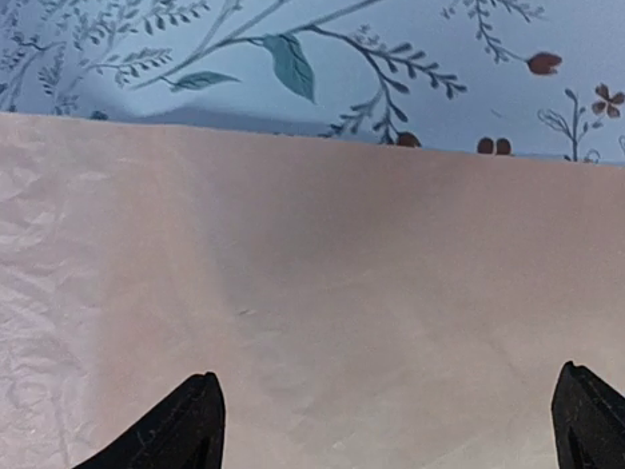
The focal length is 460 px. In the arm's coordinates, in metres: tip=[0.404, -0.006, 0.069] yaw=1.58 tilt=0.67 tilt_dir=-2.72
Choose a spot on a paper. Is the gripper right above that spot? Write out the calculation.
Paper: at (386, 303)
Where the gripper would land: (438, 346)
Offset right in the image ≈ -0.018 m
Offset up in the image ≈ 0.015 m
Image right, in the arm's axes = (cos(yaw), sin(yaw)) = (cos(1.58), sin(1.58)) = (-0.009, 1.000)
Image up, in the arm's axes = (-sin(yaw), cos(yaw)) = (-1.000, -0.009)
Move = offset right × image right + offset up × image up = -0.018 × (-0.009, 1.000) + 0.015 × (-1.000, -0.009) = (-0.015, -0.018) m
New position = tip + move = (0.404, -0.006) + (-0.015, -0.018) = (0.389, -0.024) m
Length of the move = √((-0.015)² + (-0.018)²) = 0.023 m
Lined up (within 0.02 m)? 0.023 ≥ 0.02, so no
